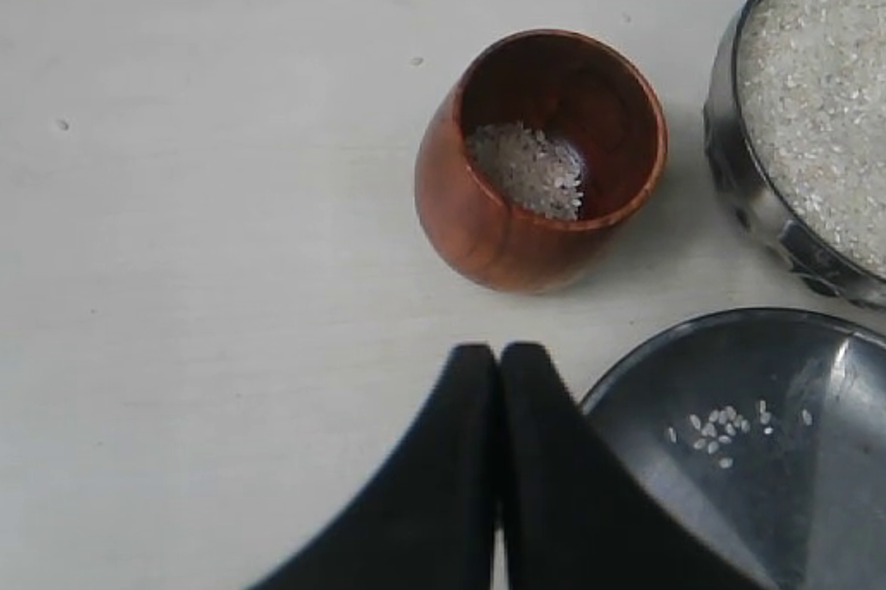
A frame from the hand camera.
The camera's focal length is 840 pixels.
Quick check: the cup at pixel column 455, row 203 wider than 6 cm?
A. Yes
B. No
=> A. Yes
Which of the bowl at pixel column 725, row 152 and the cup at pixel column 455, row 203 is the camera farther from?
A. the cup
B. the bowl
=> B. the bowl
